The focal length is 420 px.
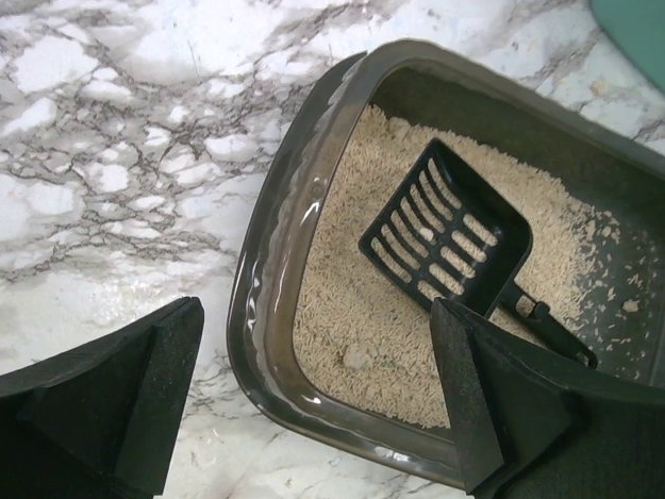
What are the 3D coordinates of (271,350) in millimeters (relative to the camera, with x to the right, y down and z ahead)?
(-30, 50, 204)

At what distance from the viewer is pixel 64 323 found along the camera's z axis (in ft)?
0.962

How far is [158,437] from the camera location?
0.110 meters

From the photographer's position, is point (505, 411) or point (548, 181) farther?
point (548, 181)

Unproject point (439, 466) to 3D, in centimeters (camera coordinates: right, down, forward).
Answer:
(6.1, 12.4, 23.5)

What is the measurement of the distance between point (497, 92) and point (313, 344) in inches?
7.99

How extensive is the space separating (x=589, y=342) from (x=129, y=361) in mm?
365

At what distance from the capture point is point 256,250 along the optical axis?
23.2 centimetres

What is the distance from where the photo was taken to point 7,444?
60mm

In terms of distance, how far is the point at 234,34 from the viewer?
0.335 meters

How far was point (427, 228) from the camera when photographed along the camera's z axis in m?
0.313

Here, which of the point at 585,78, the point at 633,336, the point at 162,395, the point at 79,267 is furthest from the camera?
the point at 585,78

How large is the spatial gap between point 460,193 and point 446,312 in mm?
206

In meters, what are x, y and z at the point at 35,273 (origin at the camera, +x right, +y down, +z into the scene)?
(-0.211, 0.017, 0.294)

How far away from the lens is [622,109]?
0.378m

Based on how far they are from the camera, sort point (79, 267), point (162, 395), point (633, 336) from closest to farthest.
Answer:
point (162, 395)
point (79, 267)
point (633, 336)

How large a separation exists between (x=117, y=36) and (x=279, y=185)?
0.673 feet

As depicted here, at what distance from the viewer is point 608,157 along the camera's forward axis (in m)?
0.279

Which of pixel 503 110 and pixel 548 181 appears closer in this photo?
pixel 503 110

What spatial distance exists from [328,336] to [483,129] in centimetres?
19.3

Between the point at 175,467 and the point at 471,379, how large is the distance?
269 millimetres

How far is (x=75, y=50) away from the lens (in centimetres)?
31.6

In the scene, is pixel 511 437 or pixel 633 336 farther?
pixel 633 336
